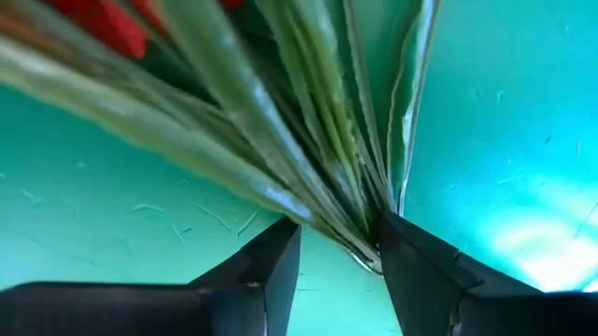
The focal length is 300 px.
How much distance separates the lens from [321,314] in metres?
0.128

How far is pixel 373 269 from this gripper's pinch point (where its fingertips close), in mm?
24

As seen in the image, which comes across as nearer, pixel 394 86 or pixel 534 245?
pixel 394 86

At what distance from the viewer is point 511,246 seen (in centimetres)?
12.2

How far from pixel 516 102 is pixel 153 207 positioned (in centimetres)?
12.1

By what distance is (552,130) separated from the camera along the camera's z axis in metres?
0.101

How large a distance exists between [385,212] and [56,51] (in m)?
0.103

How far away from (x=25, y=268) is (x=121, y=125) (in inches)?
2.58

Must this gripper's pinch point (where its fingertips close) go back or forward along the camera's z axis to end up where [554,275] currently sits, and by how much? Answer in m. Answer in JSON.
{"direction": "forward", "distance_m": 0.023}

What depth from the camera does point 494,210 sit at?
0.372ft

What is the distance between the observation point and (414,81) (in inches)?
3.50

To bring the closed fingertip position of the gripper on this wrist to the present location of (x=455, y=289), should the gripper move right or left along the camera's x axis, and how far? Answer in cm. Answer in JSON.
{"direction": "right", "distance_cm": 1.9}

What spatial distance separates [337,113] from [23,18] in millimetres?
82

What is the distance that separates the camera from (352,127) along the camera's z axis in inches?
3.62

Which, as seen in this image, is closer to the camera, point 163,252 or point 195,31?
point 195,31

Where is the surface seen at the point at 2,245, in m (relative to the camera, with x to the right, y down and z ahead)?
(-0.097, 0.024, 0.097)

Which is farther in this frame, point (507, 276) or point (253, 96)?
point (253, 96)

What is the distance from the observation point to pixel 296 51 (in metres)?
0.082

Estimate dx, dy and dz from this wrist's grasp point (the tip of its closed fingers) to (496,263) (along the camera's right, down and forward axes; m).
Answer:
(0.071, 0.020, 0.016)

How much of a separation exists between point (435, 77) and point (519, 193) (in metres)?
0.059

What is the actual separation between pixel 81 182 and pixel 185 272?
0.149 feet

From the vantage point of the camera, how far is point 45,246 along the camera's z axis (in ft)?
0.325

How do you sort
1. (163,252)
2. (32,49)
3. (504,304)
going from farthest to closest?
1. (163,252)
2. (32,49)
3. (504,304)

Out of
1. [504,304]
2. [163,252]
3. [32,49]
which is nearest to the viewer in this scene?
[504,304]

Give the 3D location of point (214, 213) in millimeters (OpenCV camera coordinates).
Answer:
(-29, 14, 101)

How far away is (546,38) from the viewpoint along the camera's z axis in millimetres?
88

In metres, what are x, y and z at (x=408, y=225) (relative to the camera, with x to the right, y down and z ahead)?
(0.032, 0.016, 0.089)
